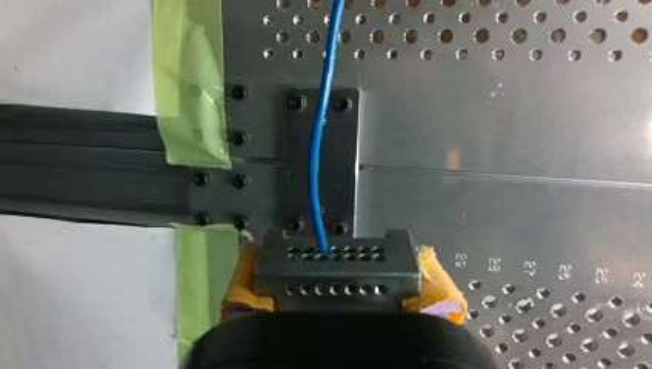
Is the spot at (136, 240) or is the spot at (595, 129) the farther one from the camera?
=> The spot at (136, 240).
Please determine how far apart the dark screwed plate at (339, 177) and the spot at (169, 272) are. I need it in centimetres.
=> Approx. 15.4 centimetres.
The spot at (523, 156) is how far from the camera (centimetres)?
=> Approx. 27.2 centimetres.
Need depth of the dark screwed plate at (339, 177) from the camera. I need it in centimetres.
=> Approx. 29.9 centimetres.
From where this photo was taken, how far away is the spot at (575, 246) (centimetres)?
=> Approx. 27.4 centimetres.
What distance is the spot at (169, 272) from the camera at (centimetres)?
=> Approx. 35.2 centimetres.
